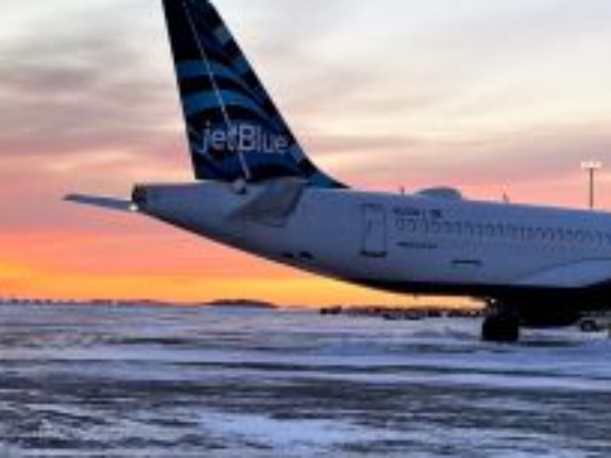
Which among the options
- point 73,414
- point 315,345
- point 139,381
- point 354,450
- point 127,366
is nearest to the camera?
point 354,450

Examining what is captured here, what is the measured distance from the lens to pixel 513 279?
4091 cm

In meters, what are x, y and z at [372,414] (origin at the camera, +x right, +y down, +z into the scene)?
(0.89, 2.47, 18.42)

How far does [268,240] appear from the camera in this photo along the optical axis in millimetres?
36223

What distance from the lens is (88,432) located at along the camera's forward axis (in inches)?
609

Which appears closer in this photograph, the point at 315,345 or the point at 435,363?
the point at 435,363

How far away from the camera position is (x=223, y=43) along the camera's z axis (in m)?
36.4

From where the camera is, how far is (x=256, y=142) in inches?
1437

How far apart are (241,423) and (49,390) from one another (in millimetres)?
5519

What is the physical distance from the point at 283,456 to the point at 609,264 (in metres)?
30.5

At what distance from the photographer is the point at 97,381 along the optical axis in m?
23.4

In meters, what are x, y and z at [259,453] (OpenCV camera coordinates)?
(-0.47, 2.24, 13.82)

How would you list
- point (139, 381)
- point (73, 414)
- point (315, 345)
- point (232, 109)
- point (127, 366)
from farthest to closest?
point (315, 345)
point (232, 109)
point (127, 366)
point (139, 381)
point (73, 414)

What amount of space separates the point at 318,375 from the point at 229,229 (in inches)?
373

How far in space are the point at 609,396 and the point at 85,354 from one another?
14.0m

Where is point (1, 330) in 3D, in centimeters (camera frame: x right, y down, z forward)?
(-1146, 384, 5182)

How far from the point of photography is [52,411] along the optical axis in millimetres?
17841

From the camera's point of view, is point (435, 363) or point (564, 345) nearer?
point (435, 363)

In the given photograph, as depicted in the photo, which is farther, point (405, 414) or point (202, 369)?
point (202, 369)

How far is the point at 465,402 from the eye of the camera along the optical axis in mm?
20715

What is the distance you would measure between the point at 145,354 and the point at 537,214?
1381 cm

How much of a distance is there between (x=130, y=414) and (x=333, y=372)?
10.6 meters

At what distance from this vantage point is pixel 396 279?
38.3 metres
